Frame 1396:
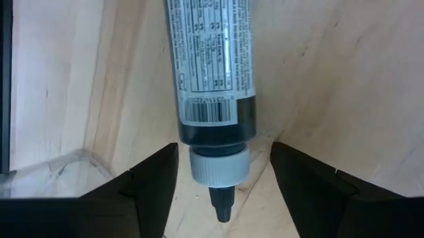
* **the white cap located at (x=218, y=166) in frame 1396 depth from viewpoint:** 9.0 centimeters
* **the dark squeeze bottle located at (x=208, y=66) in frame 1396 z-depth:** 7.6 centimeters
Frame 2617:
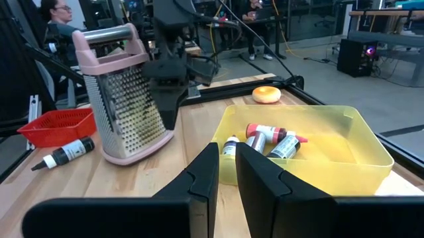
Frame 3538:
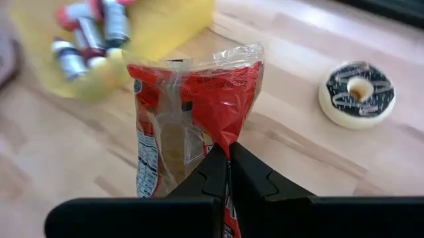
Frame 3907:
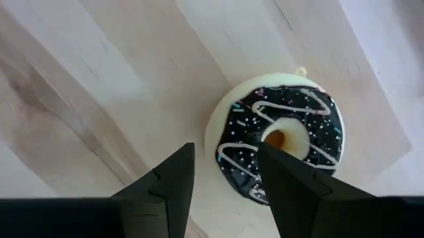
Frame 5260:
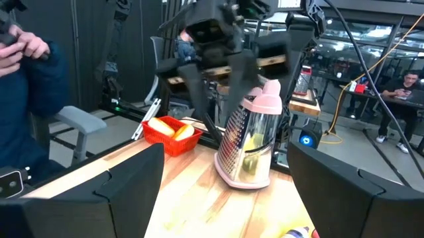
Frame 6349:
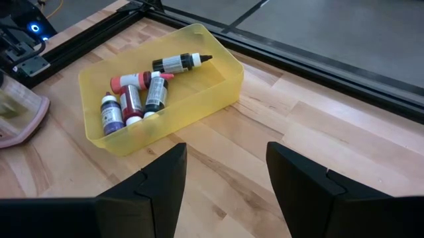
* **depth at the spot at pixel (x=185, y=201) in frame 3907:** 8.3 centimeters
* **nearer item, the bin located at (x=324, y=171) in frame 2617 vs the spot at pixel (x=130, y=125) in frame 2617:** the bin located at (x=324, y=171) in frame 2617
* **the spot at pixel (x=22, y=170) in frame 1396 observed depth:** 17.4 centimeters
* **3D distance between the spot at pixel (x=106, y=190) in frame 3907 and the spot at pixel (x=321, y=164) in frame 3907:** 13.6 centimeters
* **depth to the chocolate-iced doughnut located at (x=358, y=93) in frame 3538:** 25.7 centimeters
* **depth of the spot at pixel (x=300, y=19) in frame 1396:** 9.2 centimeters
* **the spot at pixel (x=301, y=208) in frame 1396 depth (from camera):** 8.2 centimeters
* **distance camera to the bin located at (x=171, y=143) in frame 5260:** 57.7 centimeters
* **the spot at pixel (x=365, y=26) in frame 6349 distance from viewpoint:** 198.6 centimeters
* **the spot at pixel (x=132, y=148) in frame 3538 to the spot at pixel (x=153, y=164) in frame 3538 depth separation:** 15.5 centimeters
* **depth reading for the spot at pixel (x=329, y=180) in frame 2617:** 30.1 centimeters
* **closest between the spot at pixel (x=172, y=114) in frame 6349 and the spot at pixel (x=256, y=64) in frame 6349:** the spot at pixel (x=172, y=114) in frame 6349
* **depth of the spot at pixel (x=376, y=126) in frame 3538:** 26.6 centimeters
